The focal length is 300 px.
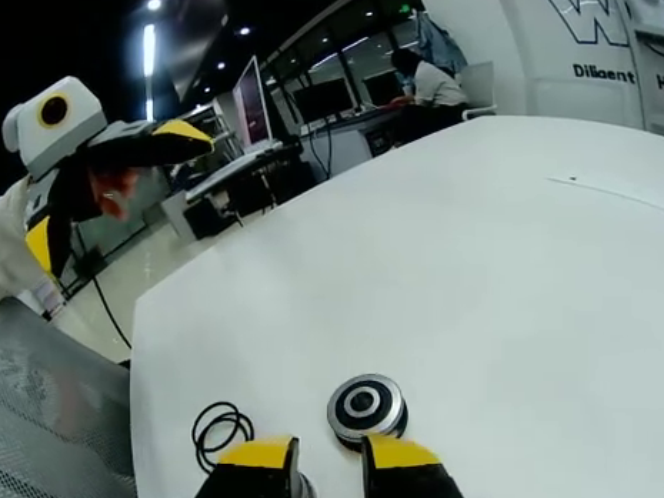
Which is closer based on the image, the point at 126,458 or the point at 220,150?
the point at 126,458

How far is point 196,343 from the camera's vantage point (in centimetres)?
28.1

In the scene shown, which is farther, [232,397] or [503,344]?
[232,397]

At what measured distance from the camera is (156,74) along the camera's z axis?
3052 millimetres

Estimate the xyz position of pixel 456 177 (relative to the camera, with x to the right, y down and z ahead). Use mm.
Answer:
(192, -116, 436)

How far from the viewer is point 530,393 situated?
0.408 ft

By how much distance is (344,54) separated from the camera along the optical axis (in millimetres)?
3522

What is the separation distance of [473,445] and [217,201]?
3.970 m

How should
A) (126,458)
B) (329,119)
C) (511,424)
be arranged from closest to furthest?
(511,424)
(126,458)
(329,119)

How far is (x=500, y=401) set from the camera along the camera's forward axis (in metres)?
0.129

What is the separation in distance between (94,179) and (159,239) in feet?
15.796

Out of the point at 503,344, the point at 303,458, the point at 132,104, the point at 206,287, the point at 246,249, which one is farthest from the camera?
the point at 132,104

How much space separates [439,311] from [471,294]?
30 millimetres

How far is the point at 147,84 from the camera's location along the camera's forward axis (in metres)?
3.132

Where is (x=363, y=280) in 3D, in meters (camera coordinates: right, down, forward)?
(0.029, 0.028, 0.275)

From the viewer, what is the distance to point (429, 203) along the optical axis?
381 mm

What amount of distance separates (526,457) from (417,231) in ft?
0.835

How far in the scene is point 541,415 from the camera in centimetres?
11.0

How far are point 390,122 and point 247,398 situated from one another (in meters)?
2.076

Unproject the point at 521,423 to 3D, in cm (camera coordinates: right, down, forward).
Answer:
(9.9, 8.3, 11.2)

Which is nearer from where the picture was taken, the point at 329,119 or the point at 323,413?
the point at 323,413

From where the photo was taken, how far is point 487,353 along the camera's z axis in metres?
0.160

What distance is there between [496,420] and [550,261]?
15.2 centimetres
